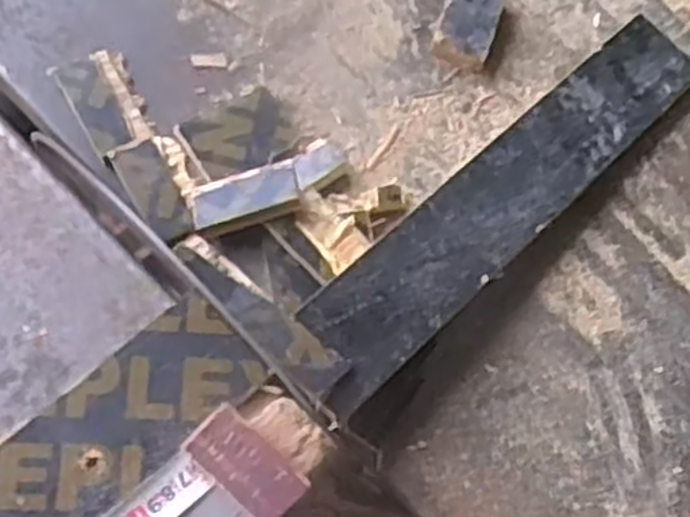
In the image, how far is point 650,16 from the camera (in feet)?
2.110

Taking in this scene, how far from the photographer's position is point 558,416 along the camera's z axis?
55.0 cm

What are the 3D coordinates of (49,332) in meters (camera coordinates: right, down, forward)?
(-0.167, 0.045, 0.549)

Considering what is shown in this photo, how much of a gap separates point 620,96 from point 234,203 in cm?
26.8

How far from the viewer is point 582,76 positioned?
1.975ft

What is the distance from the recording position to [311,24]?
619 mm

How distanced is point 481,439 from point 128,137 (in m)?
0.282

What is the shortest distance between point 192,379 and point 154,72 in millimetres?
213

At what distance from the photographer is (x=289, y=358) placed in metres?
0.499

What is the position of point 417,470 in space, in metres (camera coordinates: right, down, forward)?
(0.045, 0.128, 0.536)

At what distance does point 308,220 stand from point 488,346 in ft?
0.446

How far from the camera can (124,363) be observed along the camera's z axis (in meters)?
0.492

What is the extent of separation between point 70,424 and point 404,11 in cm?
34.2

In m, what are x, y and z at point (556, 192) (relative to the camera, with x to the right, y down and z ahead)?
(0.137, -0.042, 0.566)

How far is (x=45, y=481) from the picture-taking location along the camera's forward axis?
47.5 centimetres

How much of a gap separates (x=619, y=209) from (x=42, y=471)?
0.385m

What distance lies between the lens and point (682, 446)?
54.8 centimetres

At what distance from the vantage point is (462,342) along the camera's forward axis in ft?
1.835
